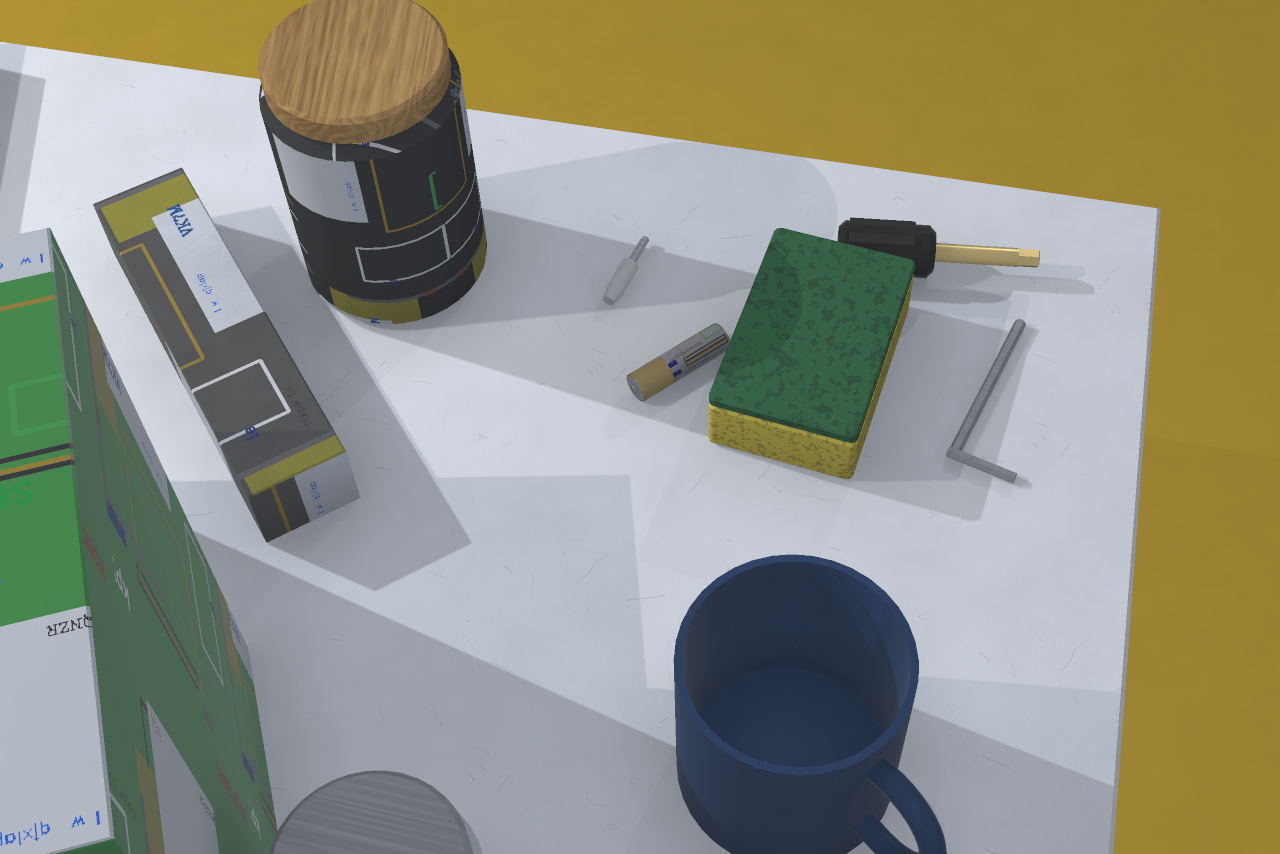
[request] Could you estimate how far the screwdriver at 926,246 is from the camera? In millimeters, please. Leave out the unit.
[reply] 810
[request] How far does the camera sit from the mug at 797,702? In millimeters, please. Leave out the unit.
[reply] 703
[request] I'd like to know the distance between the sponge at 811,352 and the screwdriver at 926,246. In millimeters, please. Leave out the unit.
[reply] 91
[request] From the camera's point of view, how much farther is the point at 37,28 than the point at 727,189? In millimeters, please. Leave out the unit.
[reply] 1111
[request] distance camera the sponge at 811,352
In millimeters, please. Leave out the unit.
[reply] 763
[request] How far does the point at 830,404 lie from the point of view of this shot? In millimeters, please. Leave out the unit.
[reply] 747
